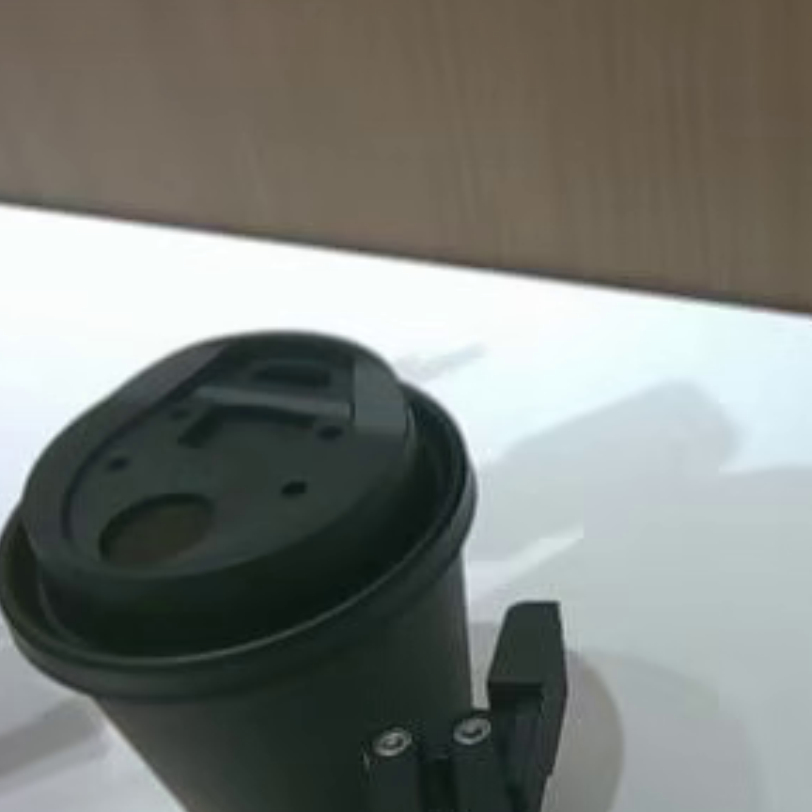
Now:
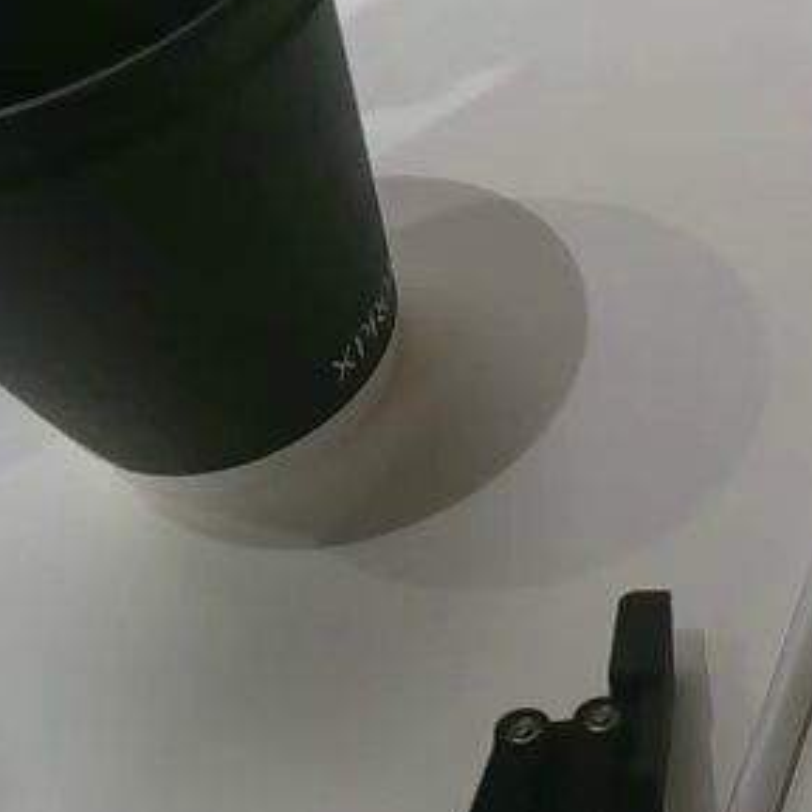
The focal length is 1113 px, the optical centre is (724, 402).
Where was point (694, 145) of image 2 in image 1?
[717, 610]
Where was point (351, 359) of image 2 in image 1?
hidden
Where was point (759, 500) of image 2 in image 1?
out of view
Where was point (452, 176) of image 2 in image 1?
hidden
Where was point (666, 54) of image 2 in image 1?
[701, 529]
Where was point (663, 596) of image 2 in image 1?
out of view
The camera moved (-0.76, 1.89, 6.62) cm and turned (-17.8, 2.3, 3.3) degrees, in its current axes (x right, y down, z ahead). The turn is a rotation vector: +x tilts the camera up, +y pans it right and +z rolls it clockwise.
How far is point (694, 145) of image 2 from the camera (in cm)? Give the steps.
In image 1: (717, 610)
Lens distortion: small
With the camera's turn undone = (717, 610) rotated by (17.8, -2.3, -3.3) degrees = (674, 263)
Shift in y = 263 - 145 = 118 px
Pixels from centre = 263 - 402 = -139 px
Depth = (focal length × move down - pixels from centre × move ahead) / shift = (1113 × 1.89 - (-139) × 6.62) / 118 = (2103.57 - (-920.18)) / 118 = 3023.75 / 118 = 25.6 cm
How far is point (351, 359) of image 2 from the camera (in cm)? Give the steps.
In image 1: hidden, so can't triangulate
Depth by eye ≈ 19.0 cm
